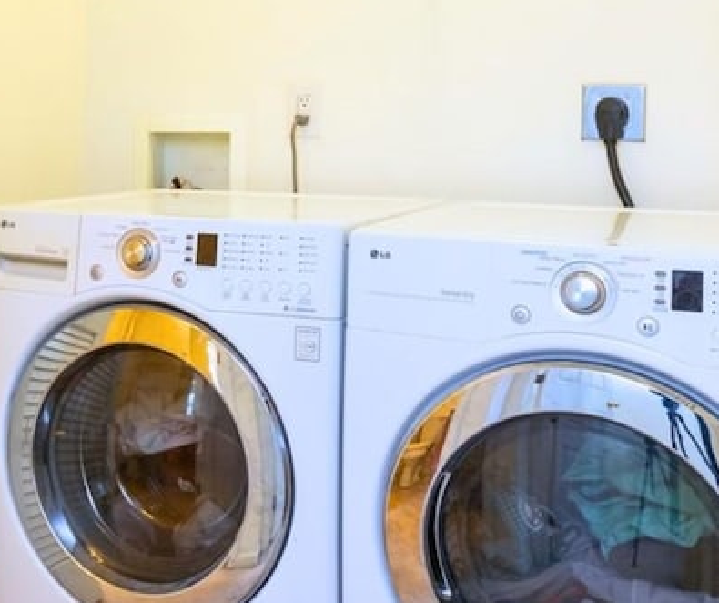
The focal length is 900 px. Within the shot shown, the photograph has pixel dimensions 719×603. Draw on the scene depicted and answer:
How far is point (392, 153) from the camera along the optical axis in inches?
77.3

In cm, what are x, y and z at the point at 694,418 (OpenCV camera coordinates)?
(40, 14, 108)

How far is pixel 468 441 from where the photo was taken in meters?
1.21

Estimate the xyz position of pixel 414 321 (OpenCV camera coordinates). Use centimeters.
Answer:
(8, 3, 125)

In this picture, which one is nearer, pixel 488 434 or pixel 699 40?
pixel 488 434

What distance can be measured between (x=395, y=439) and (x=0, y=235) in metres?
0.80

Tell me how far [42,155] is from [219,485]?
3.55 feet

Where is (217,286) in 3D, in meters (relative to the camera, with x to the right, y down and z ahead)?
(-0.22, -0.02, 1.38)

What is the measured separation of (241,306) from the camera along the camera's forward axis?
136cm

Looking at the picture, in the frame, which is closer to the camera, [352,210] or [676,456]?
[676,456]

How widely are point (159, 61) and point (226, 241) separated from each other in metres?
0.99

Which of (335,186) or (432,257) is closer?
(432,257)

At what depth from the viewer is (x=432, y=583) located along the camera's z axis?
1250mm

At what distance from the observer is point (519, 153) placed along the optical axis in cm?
185

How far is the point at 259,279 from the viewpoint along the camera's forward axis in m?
1.35

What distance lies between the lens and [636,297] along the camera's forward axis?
1118mm

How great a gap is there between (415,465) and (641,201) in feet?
2.69

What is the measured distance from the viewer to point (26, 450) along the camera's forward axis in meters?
1.54

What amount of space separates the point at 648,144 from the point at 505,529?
34.2 inches

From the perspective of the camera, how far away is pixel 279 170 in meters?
2.08

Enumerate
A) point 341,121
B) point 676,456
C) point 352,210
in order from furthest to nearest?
point 341,121, point 352,210, point 676,456

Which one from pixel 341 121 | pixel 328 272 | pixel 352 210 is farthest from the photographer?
pixel 341 121

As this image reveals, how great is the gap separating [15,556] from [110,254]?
56cm
